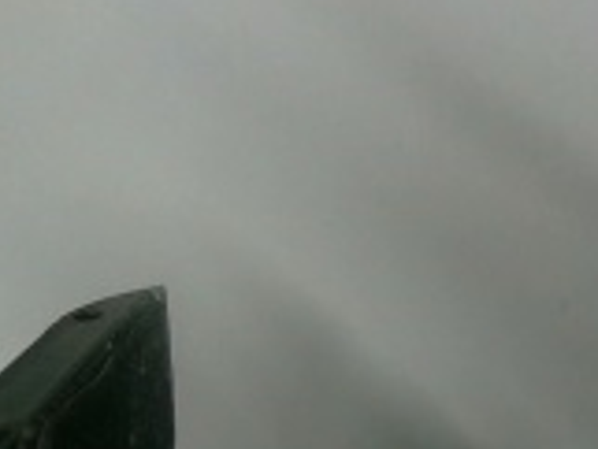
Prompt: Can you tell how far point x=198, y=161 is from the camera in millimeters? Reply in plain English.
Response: Looks like 165 millimeters.

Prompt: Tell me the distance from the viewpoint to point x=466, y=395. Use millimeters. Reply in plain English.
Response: It's 141 millimeters away.

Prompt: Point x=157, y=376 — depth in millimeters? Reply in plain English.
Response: I'd say 98 millimeters.

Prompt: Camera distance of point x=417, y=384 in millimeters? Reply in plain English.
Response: It's roughly 143 millimeters from the lens.

